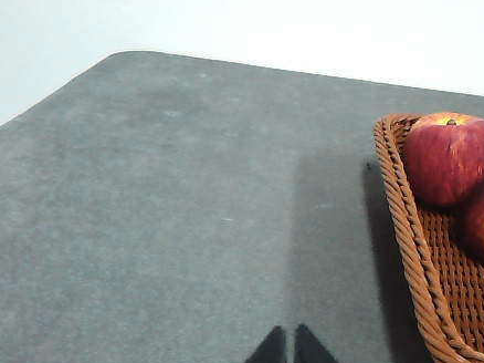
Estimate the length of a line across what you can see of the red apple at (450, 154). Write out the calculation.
True span ≈ 7.1 cm
Endpoints: (450, 113), (450, 206)
Apparent span = 206 − 113 = 93 px
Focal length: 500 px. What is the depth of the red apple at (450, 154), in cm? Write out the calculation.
Depth = focal length × true span / apparent span = 500 × 7.1 / 93 = 38.2 cm
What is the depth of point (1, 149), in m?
0.419
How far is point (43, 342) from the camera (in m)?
0.257
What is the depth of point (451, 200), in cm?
37.5
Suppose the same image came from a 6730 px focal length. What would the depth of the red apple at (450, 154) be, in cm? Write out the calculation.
Depth = focal length × true span / apparent span = 6730 × 7.1 / 93 = 513.8 cm
